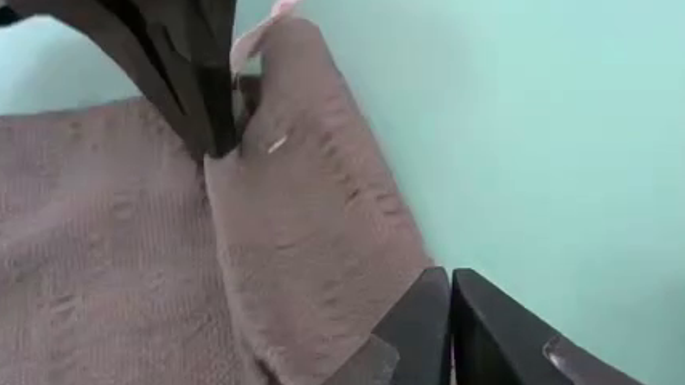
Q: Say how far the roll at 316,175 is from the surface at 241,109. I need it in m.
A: 0.049 m
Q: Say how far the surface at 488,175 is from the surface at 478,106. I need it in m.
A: 0.038 m
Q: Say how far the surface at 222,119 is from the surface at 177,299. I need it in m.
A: 0.071 m
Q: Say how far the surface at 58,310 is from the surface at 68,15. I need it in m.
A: 0.101 m
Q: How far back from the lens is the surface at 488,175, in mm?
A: 205 mm
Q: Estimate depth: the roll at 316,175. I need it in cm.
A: 20.5 cm
